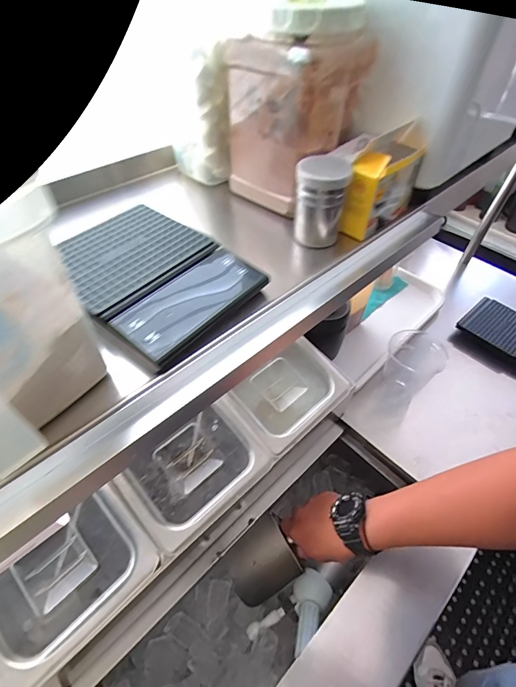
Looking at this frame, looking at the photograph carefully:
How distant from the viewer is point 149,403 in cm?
29.4

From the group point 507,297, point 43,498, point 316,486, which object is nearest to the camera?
point 43,498

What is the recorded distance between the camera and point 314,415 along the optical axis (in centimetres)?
54.8

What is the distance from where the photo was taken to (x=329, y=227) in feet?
1.248

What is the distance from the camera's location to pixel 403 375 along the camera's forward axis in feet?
2.260

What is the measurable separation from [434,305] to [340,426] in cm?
38.2

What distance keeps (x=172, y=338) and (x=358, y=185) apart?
0.237 meters

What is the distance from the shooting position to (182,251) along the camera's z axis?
1.084 feet

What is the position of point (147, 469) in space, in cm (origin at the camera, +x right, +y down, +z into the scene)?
(-14.8, 16.9, 48.7)

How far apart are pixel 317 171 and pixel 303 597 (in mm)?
618

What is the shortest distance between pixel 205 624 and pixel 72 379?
60.2cm

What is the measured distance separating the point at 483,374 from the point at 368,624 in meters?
0.598

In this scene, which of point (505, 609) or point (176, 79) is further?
point (505, 609)

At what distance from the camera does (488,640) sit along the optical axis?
43.83 inches

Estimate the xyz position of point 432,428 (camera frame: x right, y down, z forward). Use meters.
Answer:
(0.316, 0.154, 0.657)

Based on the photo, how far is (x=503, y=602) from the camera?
1.152 meters

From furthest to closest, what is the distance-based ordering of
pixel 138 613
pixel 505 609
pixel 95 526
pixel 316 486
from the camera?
pixel 505 609
pixel 316 486
pixel 138 613
pixel 95 526

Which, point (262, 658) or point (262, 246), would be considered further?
point (262, 658)

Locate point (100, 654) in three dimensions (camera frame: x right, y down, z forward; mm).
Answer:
(-199, 393, 458)

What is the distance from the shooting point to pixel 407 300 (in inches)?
33.98

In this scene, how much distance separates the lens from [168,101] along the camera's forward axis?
44.1 cm

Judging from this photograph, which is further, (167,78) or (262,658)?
(262,658)

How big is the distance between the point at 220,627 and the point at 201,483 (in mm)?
344
